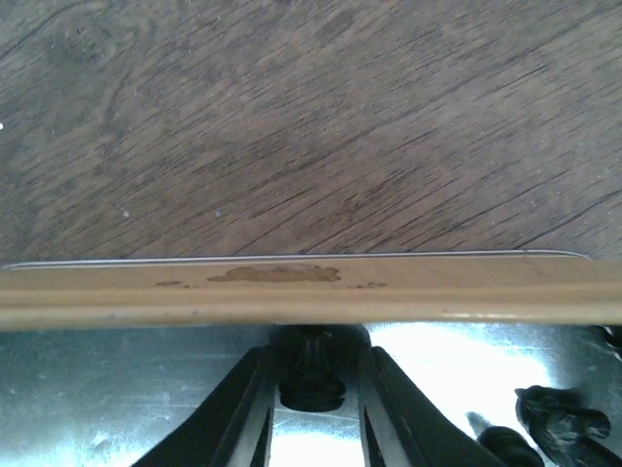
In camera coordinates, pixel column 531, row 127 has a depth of 9.9 centimetres.
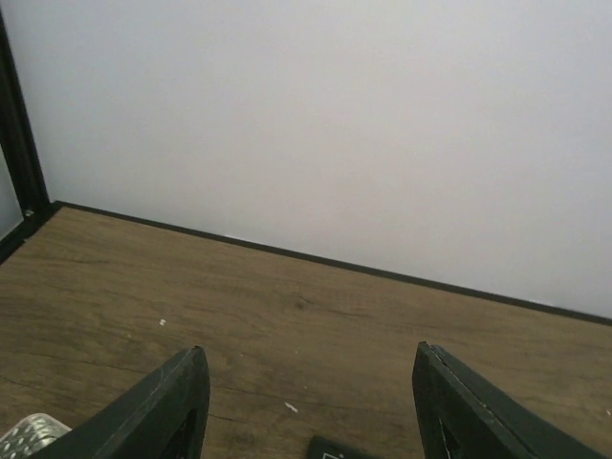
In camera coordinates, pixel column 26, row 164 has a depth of 53.4 centimetres.
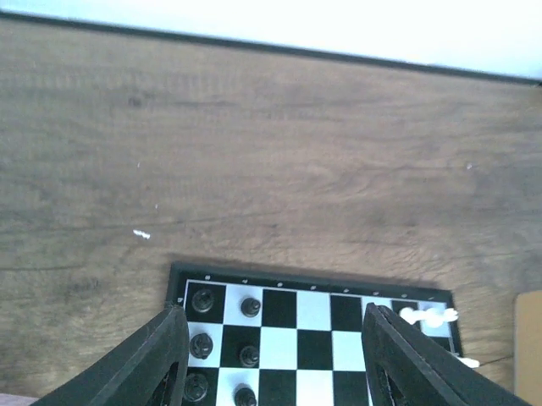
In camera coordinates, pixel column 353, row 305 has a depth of 30.6 centimetres.
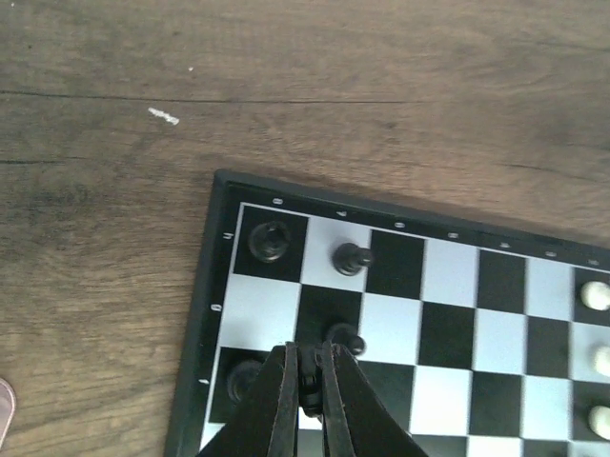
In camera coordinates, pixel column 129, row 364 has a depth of 16.6 centimetres.
